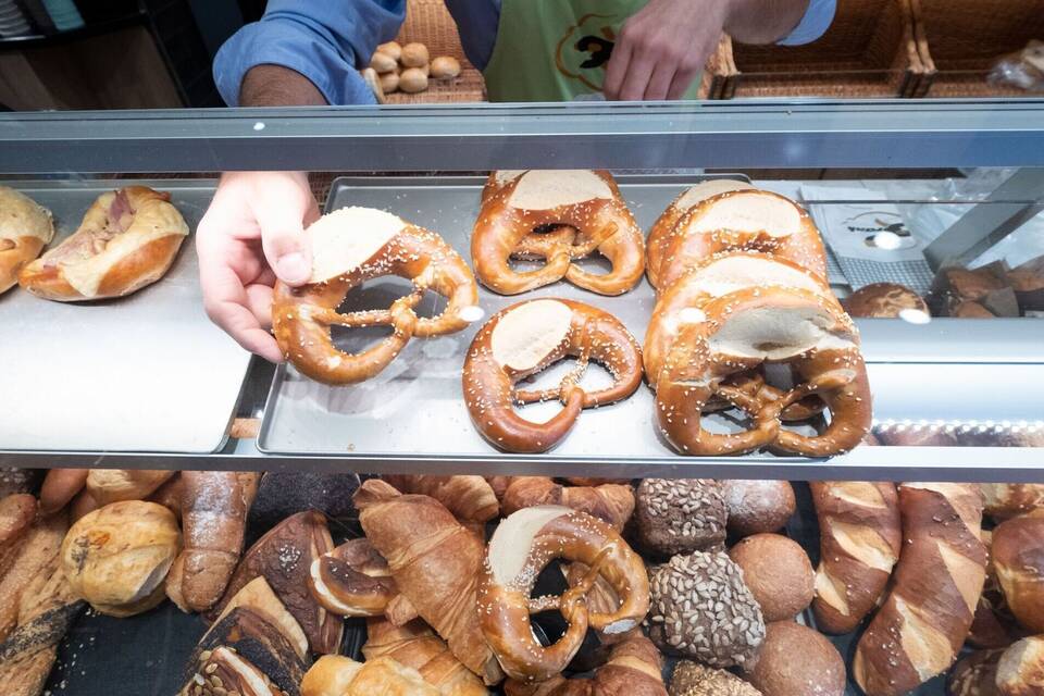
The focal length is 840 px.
Compared with the pretzel near <752, 347>, the croissant near <431, 566> is farther from the lens by 92 mm.
The distance of the round bread bun near <121, 556> from the seeded bread roll near <705, 610> is about 461 mm.
In camera coordinates, the round bread bun near <121, 556> has a depth of 671 mm.
Going straight from the surface at <230, 443> to the croissant near <431, 566> covers 176 mm.
The seeded bread roll near <705, 610> lies at roughly 643 mm from the camera.
